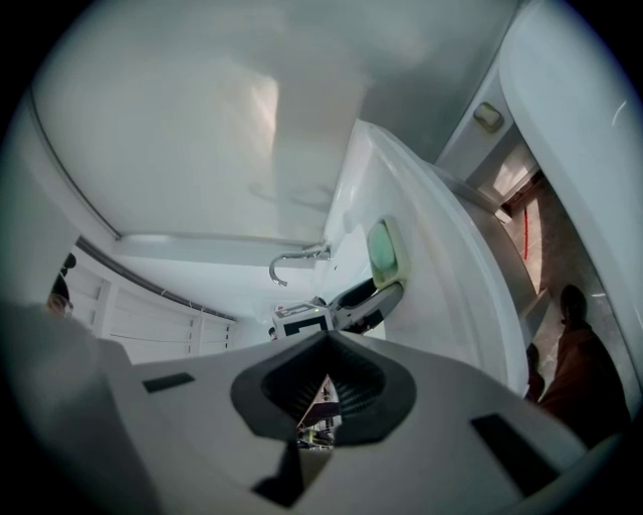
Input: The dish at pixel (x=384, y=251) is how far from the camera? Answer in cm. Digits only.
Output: 25
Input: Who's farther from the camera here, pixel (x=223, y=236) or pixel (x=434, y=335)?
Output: pixel (x=223, y=236)
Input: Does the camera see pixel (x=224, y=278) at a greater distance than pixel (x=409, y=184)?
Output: Yes.
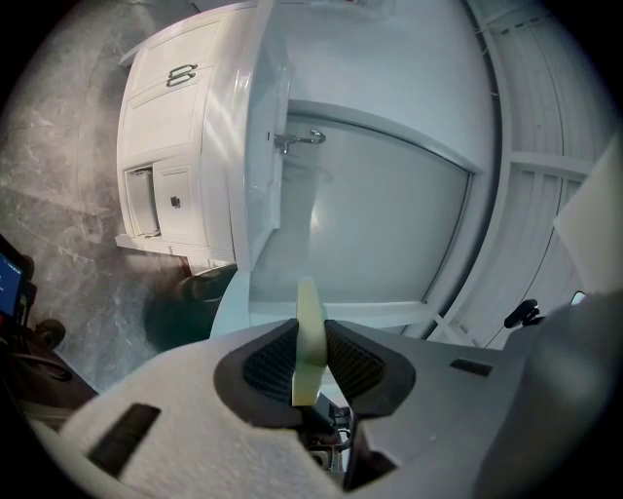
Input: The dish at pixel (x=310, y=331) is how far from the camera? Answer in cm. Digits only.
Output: 10
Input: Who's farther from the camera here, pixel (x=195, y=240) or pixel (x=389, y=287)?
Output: pixel (x=389, y=287)
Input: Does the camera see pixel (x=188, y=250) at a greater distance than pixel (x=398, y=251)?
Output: No.
